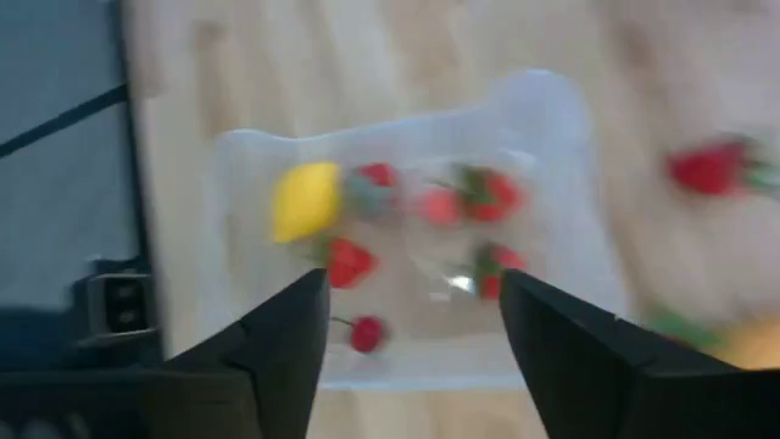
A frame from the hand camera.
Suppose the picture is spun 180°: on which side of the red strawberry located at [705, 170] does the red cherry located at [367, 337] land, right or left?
Right
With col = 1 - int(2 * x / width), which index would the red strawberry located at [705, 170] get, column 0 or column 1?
Column 0
